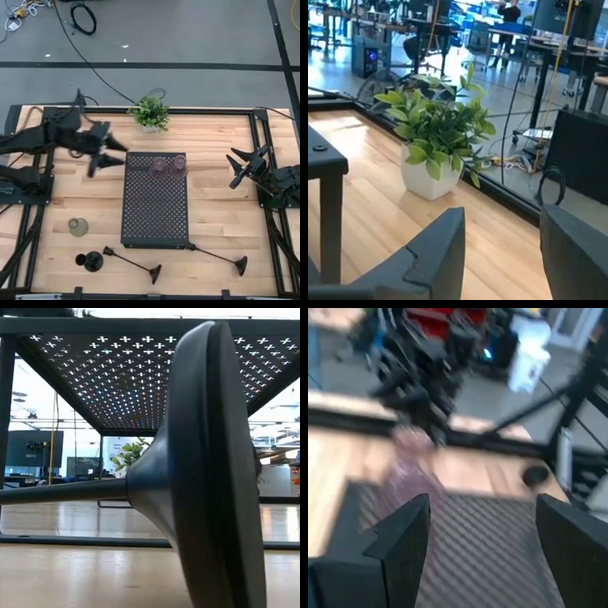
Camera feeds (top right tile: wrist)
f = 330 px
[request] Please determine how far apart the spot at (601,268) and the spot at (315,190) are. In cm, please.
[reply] approx 44.2 cm
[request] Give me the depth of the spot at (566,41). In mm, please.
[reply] It's about 2488 mm away.
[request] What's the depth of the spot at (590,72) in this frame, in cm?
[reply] The depth is 262.6 cm.
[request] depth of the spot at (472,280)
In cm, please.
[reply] Somewhere near 33.4 cm.
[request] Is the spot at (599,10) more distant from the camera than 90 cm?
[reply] yep
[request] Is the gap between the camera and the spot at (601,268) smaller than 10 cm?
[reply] yep
